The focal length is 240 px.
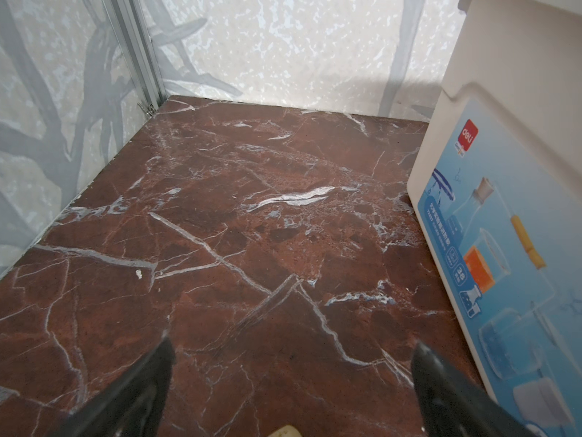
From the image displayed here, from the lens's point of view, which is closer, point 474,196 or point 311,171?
point 474,196

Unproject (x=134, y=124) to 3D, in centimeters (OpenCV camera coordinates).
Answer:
(-25.5, -14.3, 40.0)

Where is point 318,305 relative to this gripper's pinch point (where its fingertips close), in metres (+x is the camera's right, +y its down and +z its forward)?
(0.021, 0.011, 0.092)

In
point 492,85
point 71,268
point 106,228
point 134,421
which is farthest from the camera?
point 106,228

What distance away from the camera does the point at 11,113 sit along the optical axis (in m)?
0.236

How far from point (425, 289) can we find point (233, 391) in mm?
160

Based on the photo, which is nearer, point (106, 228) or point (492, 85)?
point (492, 85)

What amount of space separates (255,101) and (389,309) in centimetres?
37.5

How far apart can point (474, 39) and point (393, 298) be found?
0.176m

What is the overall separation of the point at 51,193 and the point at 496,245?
42.0cm

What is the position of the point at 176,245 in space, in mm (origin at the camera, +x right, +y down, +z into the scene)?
(-99, 22, 214)

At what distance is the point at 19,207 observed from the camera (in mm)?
250

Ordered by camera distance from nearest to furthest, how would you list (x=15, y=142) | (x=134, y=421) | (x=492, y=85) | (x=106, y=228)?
(x=134, y=421) < (x=492, y=85) < (x=106, y=228) < (x=15, y=142)

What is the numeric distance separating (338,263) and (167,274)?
140 millimetres

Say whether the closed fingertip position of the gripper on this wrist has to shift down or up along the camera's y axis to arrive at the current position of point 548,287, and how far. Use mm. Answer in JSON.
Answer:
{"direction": "up", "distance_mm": 21}

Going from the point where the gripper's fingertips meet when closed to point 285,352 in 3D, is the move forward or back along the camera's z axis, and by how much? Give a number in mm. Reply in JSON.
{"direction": "forward", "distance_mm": 71}

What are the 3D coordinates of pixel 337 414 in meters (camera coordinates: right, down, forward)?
(0.028, 0.108, 0.146)

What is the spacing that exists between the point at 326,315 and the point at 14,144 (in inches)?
13.12

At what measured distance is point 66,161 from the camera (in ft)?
0.969

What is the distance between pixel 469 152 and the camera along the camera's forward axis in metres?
0.165

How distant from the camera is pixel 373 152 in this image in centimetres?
31.8

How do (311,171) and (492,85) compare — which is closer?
(492,85)

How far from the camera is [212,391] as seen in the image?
0.150 meters

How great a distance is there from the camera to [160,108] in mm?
360

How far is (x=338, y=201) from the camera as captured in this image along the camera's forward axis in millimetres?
258

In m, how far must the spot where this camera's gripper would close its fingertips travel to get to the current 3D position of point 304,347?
0.081

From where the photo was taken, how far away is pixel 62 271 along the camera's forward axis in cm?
19.3
